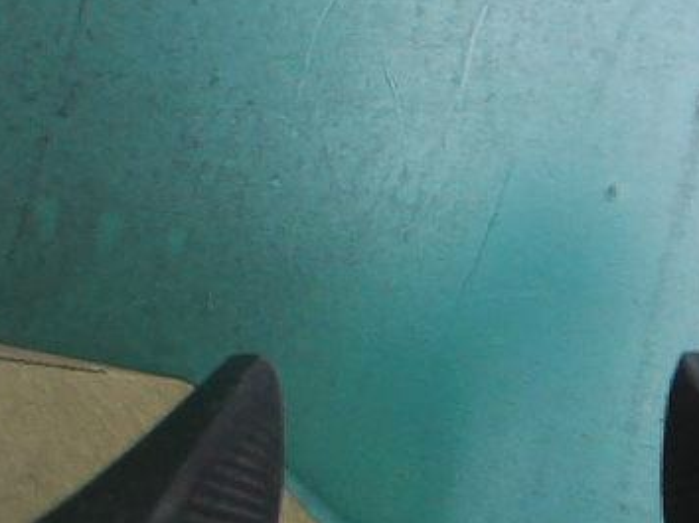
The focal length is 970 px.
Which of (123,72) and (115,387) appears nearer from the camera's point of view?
(115,387)

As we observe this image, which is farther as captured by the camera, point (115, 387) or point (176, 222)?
point (176, 222)

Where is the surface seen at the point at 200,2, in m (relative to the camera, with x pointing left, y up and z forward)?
(0.046, 0.081, 0.305)

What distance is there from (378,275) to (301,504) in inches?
2.88

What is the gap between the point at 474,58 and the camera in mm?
289

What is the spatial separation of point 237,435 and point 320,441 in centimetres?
20.5

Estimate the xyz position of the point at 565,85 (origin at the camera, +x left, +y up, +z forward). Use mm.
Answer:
(-64, 52, 284)

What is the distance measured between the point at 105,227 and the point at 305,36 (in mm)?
87

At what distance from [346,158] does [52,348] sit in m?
0.110

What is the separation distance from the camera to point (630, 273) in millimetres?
284

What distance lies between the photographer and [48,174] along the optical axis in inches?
12.56

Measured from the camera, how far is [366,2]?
0.966 ft

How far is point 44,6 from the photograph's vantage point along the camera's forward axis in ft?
1.035

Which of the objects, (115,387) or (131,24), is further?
(131,24)

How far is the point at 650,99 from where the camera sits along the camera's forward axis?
27.9 cm

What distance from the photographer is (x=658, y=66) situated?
0.278m

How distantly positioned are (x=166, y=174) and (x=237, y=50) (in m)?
0.045

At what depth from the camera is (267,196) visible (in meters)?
0.305

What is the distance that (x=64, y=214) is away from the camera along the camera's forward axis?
31.9 centimetres

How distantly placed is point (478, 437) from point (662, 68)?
0.404 feet

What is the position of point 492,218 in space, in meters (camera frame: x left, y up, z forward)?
(-0.043, 0.013, 0.291)
